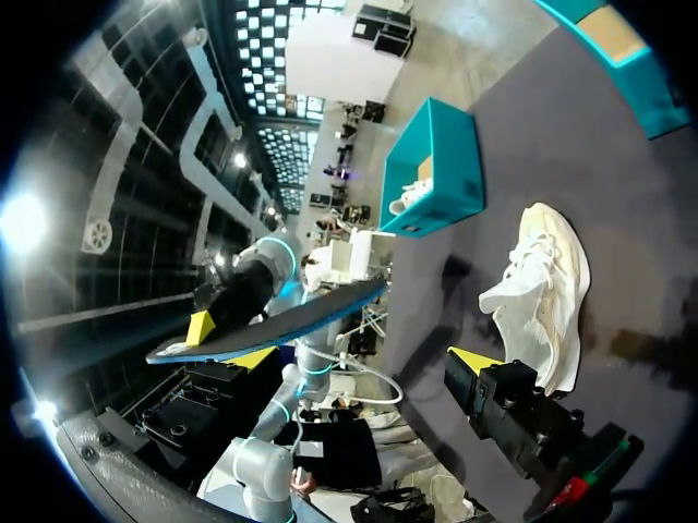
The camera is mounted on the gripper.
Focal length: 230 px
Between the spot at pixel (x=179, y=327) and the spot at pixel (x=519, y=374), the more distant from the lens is the spot at pixel (x=179, y=327).
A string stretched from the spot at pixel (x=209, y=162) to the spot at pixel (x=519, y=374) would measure 697 centimeters.
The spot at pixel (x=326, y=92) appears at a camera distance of 462 centimeters.
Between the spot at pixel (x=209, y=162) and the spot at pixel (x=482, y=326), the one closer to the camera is the spot at pixel (x=482, y=326).
